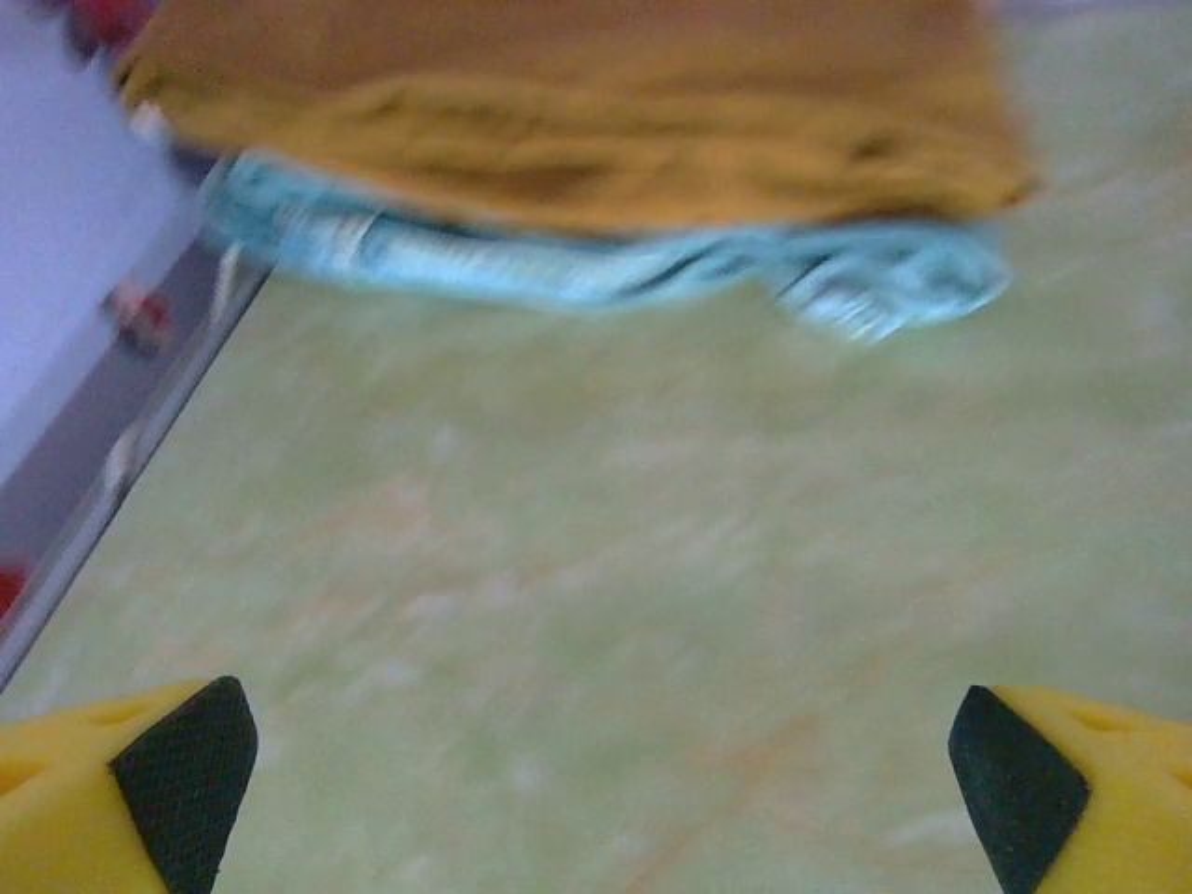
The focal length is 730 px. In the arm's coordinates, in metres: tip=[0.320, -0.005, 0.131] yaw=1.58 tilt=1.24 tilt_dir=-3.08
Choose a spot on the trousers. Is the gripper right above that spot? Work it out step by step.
Trousers: at (580, 103)
Spot straight below the gripper: (676, 869)
Offset right in the picture: about -0.016 m
Offset up in the picture: about 0.234 m
Picture right, in the arm's axes = (cos(yaw), sin(yaw)) = (cos(1.58), sin(1.58)) = (-0.009, 1.000)
Picture up, in the arm's axes = (-sin(yaw), cos(yaw)) = (-1.000, -0.009)
Move = offset right * picture right + offset up * picture up = -0.016 * (-0.009, 1.000) + 0.234 * (-1.000, -0.009) = (-0.234, -0.018) m
Target = tip + move = (0.320, -0.005) + (-0.234, -0.018) = (0.086, -0.023) m
Length of the move = sqrt((-0.234)^2 + (-0.018)^2) = 0.235 m
Lined up (within 0.02 m)? 0.235 >= 0.02, so no
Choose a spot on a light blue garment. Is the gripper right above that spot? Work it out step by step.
Light blue garment: at (615, 270)
Spot straight below the gripper: (676, 869)
Offset right in the picture: about -0.012 m
Offset up in the picture: about 0.220 m
Picture right, in the arm's axes = (cos(yaw), sin(yaw)) = (cos(1.58), sin(1.58)) = (-0.009, 1.000)
Picture up, in the arm's axes = (-sin(yaw), cos(yaw)) = (-1.000, -0.009)
Move = offset right * picture right + offset up * picture up = -0.012 * (-0.009, 1.000) + 0.220 * (-1.000, -0.009) = (-0.220, -0.014) m
Target = tip + move = (0.320, -0.005) + (-0.220, -0.014) = (0.100, -0.019) m
Length of the move = sqrt((-0.220)^2 + (-0.014)^2) = 0.220 m
Lined up (within 0.02 m)? 0.220 >= 0.02, so no
